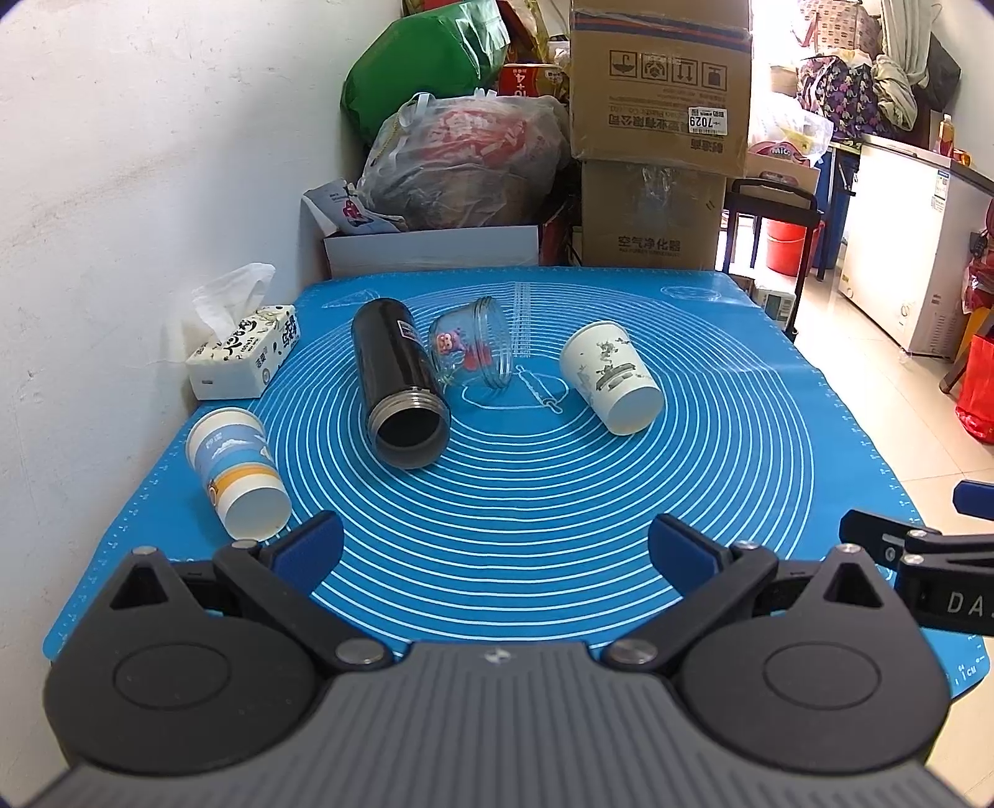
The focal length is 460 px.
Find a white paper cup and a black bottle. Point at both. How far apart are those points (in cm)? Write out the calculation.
White paper cup: pixel (611, 376), depth ≈ 34.4 cm
Black bottle: pixel (397, 380), depth ≈ 33.4 cm
Difference in the image plane ≈ 16.0 cm
Depth difference = 34.4 - 33.4 = 1.0 cm
Total distance = √(difference in the image plane² + depth difference²) = √(16.0² + 1.0²) = 16.0 cm
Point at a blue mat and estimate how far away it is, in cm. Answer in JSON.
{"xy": [559, 496], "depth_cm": 31.5}
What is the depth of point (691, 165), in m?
0.55
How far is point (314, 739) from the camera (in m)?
0.04
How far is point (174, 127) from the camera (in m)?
0.34
